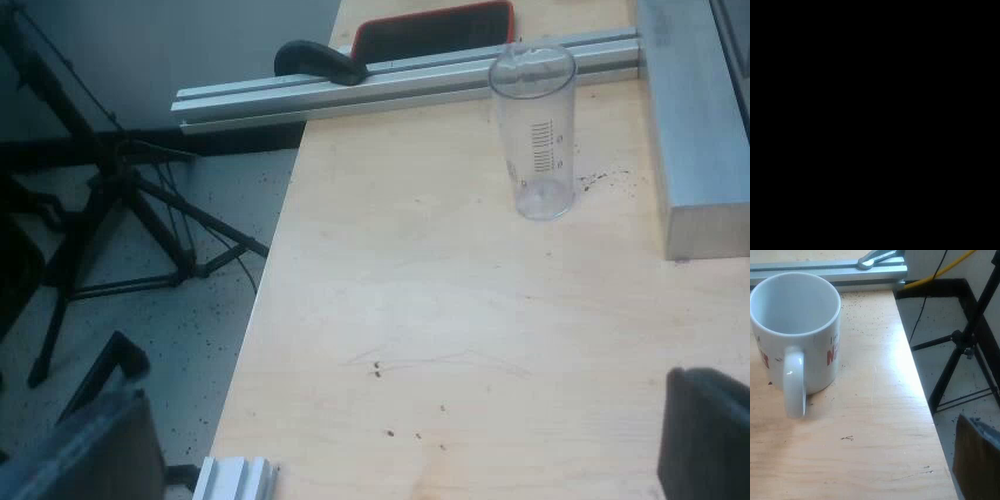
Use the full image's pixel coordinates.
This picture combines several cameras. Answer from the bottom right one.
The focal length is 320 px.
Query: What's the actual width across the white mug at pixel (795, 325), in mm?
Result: 75 millimetres
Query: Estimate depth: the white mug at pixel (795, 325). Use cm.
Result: 35.9 centimetres
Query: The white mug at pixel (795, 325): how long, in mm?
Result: 122 millimetres
